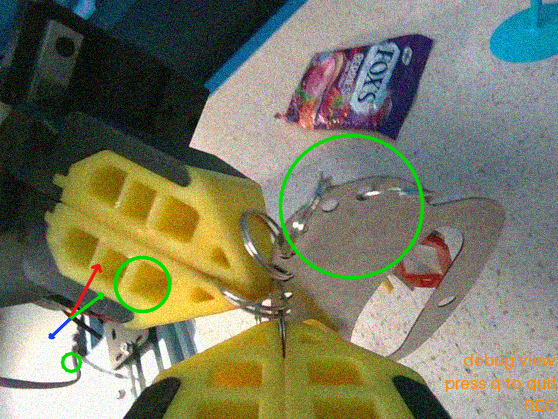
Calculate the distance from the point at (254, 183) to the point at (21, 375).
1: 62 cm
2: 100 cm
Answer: 1
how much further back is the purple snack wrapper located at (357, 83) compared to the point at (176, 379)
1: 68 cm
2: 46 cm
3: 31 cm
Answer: 3
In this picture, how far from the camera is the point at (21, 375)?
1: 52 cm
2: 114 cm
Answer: 1
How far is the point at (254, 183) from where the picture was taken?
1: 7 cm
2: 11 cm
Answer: 2
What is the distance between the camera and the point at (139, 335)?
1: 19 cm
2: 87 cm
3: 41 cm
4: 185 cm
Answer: 3
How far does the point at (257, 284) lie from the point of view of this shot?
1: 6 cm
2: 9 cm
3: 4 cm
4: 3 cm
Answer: 2
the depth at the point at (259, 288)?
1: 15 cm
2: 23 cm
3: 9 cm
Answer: 3
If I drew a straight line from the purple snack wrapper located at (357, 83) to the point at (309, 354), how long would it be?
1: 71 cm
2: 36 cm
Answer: 2
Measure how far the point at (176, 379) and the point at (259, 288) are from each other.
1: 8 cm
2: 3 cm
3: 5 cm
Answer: 2
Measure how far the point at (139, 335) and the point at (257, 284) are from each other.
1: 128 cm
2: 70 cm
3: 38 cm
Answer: 3
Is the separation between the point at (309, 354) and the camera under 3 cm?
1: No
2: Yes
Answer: 1
